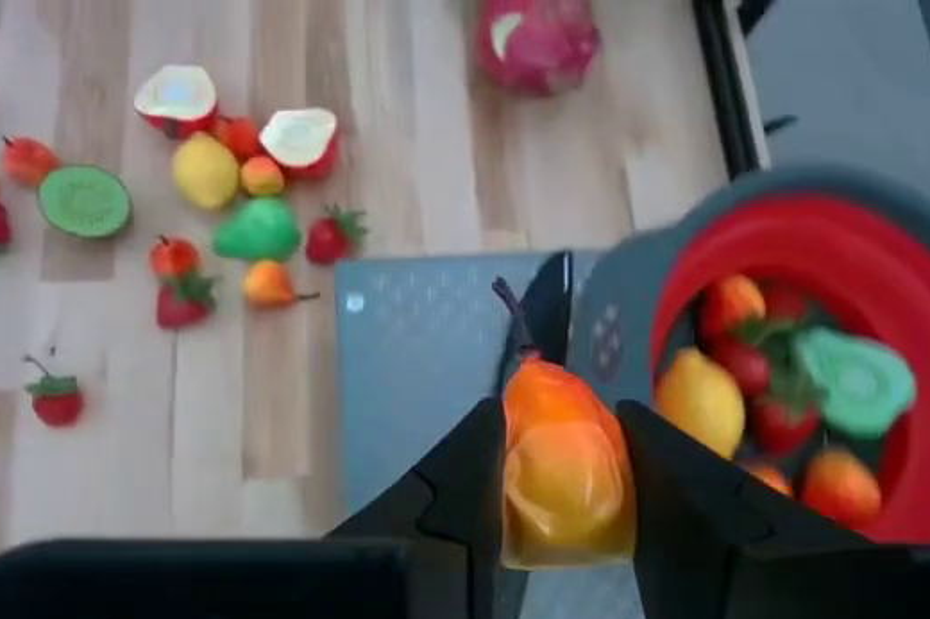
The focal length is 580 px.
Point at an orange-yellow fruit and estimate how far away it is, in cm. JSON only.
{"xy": [558, 467], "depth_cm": 9.2}
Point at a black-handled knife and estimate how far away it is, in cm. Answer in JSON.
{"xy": [542, 306], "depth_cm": 29.9}
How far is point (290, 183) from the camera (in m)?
0.444
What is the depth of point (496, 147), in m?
0.484
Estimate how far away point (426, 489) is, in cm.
7.0
